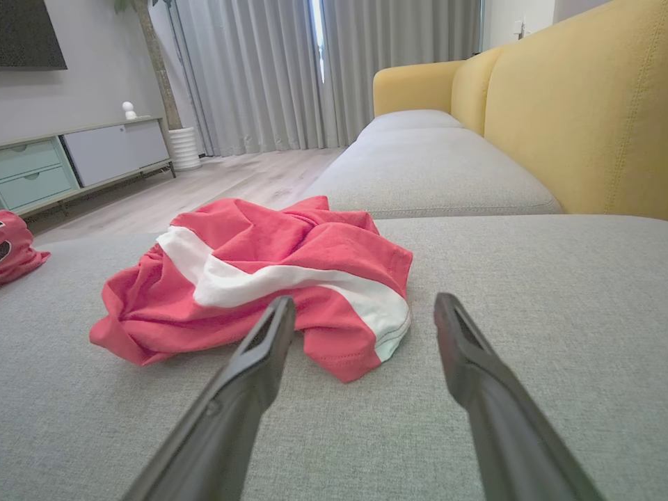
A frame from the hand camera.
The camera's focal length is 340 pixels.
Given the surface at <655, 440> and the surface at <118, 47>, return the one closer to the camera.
the surface at <655, 440>
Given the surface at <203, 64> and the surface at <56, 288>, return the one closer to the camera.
the surface at <56, 288>
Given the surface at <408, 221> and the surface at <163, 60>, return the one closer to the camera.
the surface at <408, 221>
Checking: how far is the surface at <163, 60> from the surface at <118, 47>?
0.361 m
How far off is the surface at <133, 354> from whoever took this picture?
0.234 m
